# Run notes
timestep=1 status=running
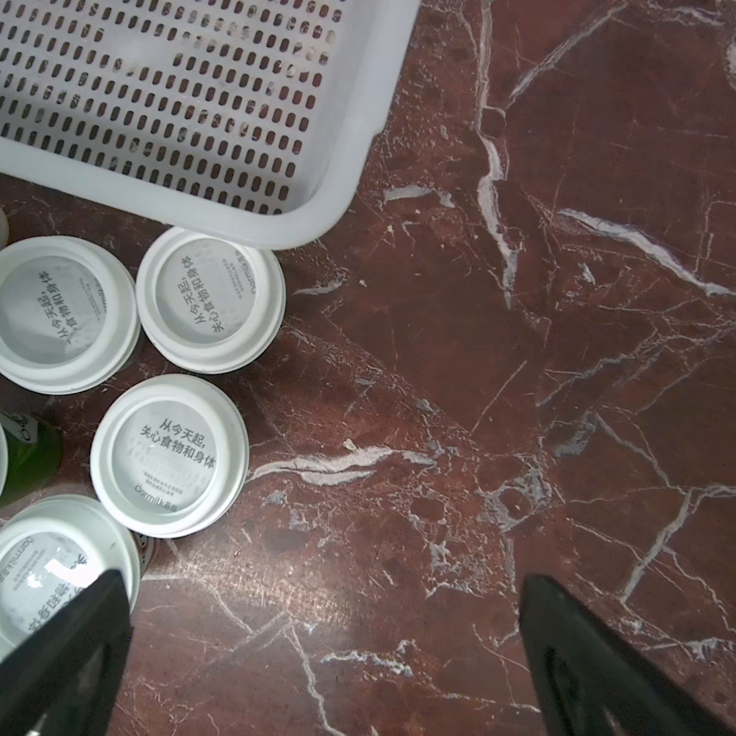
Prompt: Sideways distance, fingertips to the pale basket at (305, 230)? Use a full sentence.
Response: Seen from the wrist camera, the pale basket at (305, 230) is offset from the fingertips by 9 mm to the left.

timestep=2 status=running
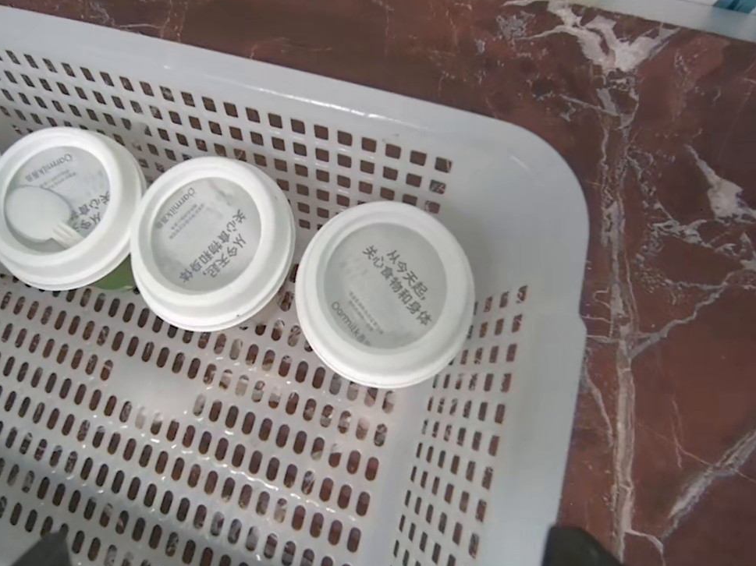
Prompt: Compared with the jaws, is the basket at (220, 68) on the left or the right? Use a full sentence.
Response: The basket at (220, 68) is positioned to the gripper's left.

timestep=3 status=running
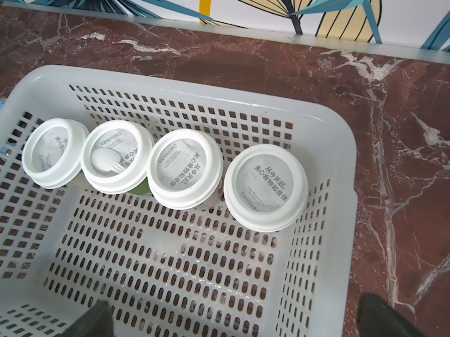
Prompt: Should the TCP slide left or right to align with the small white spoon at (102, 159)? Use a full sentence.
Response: The side of the gripper that the small white spoon at (102, 159) is on is the left.

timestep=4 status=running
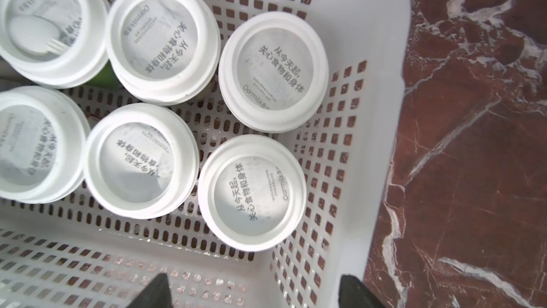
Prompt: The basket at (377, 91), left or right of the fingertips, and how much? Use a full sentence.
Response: For the fingers to line up with the basket at (377, 91), the hand should shift 67 mm to the right.

